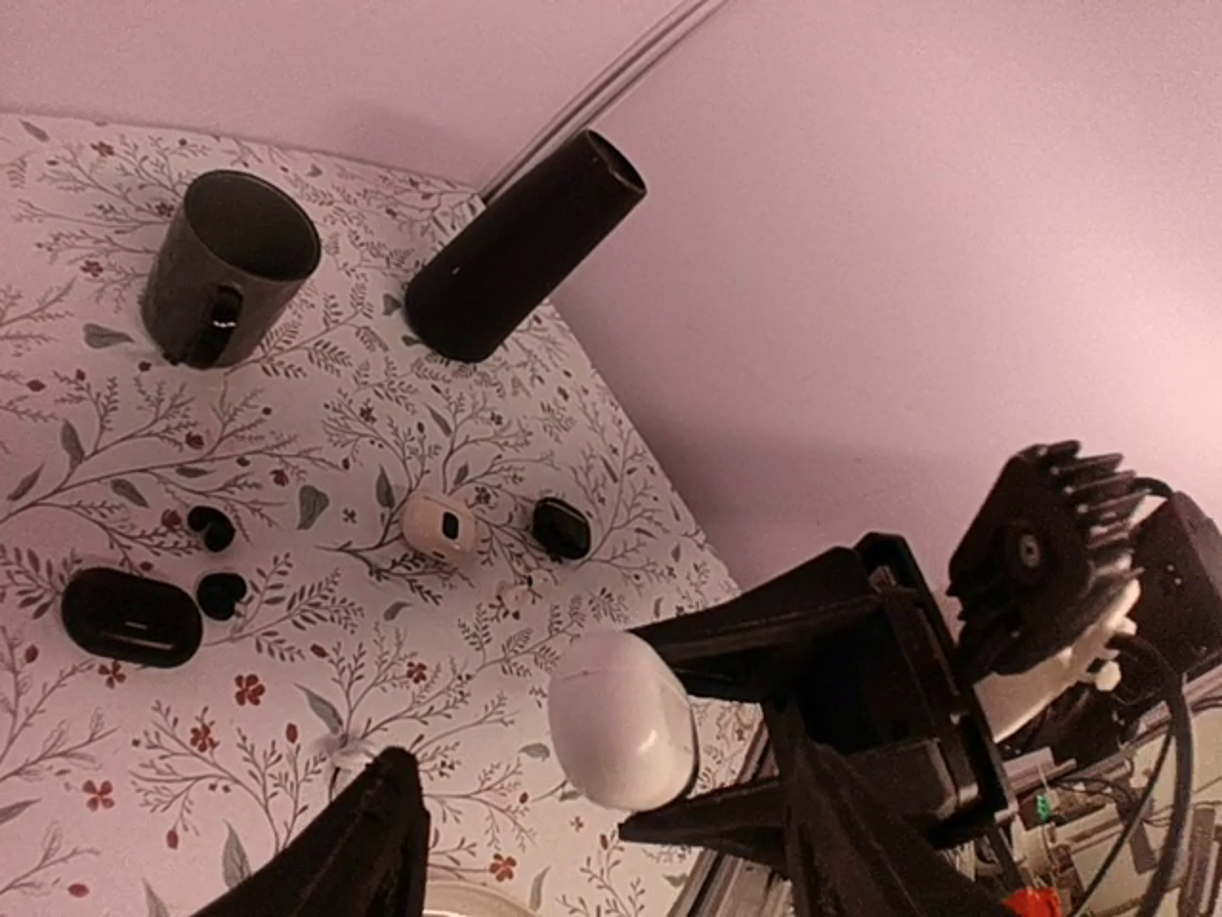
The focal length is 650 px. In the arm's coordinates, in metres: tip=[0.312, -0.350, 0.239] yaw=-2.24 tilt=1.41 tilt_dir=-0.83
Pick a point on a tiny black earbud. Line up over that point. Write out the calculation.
Tiny black earbud: pixel (205, 520)
Spot straight below the gripper: (198, 876)
Gap right in the picture ≈ -0.062 m
Gap up in the picture ≈ 0.161 m
Picture right, in the arm's axes = (cos(yaw), sin(yaw)) = (cos(-2.24), sin(-2.24)) = (-0.620, -0.784)
Picture up, in the arm's axes = (-sin(yaw), cos(yaw)) = (0.784, -0.620)
Move = gap right × picture right + gap up × picture up = -0.062 × (-0.620, -0.784) + 0.161 × (0.784, -0.620) = (0.165, -0.051) m
New position = tip + move = (0.312, -0.350) + (0.165, -0.051) = (0.477, -0.401) m
Distance to move = √(0.165² + (-0.051)²) = 0.173 m
Lined up before the move (within 0.02 m)? 0.173 ≥ 0.02, so no
